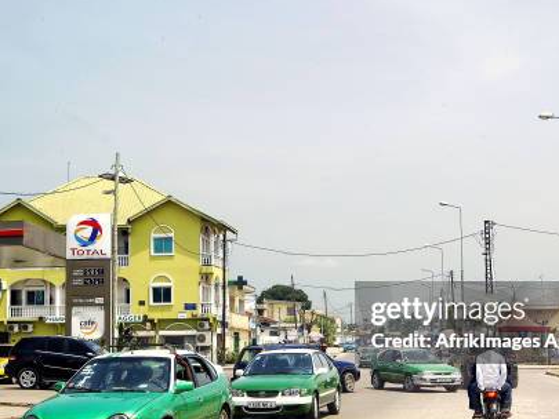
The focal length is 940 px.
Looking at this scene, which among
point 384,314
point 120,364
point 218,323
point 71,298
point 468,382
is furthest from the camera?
point 218,323

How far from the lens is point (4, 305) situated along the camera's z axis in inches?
2718

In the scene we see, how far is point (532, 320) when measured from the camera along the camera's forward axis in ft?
206

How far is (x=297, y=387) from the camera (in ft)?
58.7

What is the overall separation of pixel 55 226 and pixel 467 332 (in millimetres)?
31328

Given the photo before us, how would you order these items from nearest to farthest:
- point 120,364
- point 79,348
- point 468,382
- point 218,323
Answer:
point 120,364
point 468,382
point 79,348
point 218,323

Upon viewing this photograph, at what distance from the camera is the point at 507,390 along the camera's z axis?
16.6 meters

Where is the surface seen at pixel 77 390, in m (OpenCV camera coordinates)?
(-2.65, 2.39, 12.26)

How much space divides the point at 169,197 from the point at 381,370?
37.9m

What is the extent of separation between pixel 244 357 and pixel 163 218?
4278 centimetres

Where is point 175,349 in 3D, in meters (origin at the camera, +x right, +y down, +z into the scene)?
(-1.52, 2.06, 13.74)

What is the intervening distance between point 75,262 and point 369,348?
21.2 meters

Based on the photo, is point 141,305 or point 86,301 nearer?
point 86,301

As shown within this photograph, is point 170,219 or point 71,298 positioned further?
point 170,219

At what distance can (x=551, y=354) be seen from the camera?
60.3 m

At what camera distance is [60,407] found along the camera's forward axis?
37.0 ft

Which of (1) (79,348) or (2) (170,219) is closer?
(1) (79,348)

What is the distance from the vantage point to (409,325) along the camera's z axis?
2919 inches

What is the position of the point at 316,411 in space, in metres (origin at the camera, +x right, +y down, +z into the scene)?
(0.73, 3.96, 18.27)

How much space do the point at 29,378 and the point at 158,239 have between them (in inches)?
1445

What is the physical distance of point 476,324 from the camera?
58.4 metres

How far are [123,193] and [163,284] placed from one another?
10.2 meters

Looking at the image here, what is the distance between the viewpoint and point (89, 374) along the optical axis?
1258cm
